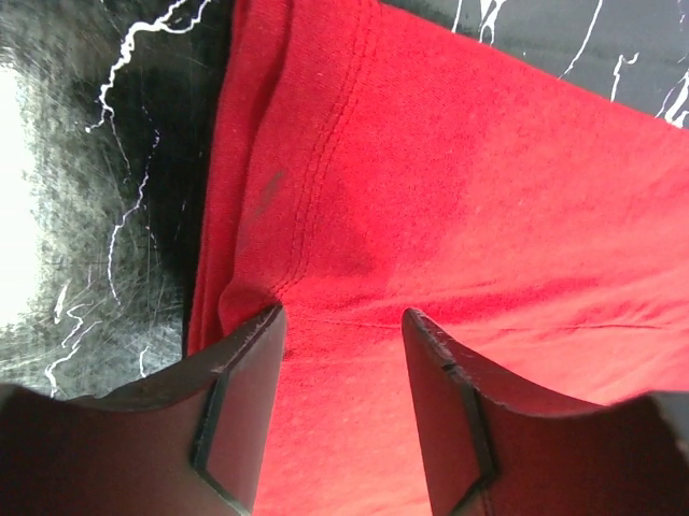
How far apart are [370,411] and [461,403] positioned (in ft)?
0.461

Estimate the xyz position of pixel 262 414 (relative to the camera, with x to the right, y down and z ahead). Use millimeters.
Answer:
(-24, 44, 119)

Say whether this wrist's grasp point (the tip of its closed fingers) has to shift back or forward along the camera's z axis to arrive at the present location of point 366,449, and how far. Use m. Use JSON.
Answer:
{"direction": "forward", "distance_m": 0.073}

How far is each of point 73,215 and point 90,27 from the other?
0.152ft

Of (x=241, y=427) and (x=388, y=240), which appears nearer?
(x=241, y=427)

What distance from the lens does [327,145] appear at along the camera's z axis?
12.7 cm

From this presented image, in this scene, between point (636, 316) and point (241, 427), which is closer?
point (241, 427)

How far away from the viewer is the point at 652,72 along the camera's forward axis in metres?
0.171

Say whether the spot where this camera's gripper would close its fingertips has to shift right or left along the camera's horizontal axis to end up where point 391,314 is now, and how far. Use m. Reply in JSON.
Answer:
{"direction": "right", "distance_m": 0.021}

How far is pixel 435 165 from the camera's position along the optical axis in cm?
14.9

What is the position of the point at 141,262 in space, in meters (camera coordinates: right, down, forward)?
(-0.061, 0.000, 0.124)

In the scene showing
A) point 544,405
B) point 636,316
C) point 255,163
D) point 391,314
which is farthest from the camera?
point 636,316

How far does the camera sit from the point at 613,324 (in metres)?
0.260

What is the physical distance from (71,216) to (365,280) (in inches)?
3.75

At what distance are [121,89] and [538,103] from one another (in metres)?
0.136

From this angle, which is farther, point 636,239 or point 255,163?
point 636,239

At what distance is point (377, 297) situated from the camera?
0.545ft

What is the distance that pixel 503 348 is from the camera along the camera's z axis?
22.4cm

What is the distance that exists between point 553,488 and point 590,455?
0.40 inches

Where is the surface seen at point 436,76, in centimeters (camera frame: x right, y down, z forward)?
(2.8, -5.8, 13.1)

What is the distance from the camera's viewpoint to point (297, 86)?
0.116 m

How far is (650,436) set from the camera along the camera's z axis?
0.034m

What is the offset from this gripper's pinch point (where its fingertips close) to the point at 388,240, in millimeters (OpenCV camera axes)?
(17, -27, 6)

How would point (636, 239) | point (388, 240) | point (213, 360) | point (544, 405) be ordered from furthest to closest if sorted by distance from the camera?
point (636, 239)
point (388, 240)
point (213, 360)
point (544, 405)

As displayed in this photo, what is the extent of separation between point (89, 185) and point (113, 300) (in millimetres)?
37

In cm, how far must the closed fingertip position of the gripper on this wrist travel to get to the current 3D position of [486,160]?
7.9

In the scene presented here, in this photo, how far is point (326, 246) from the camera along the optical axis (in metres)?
0.144
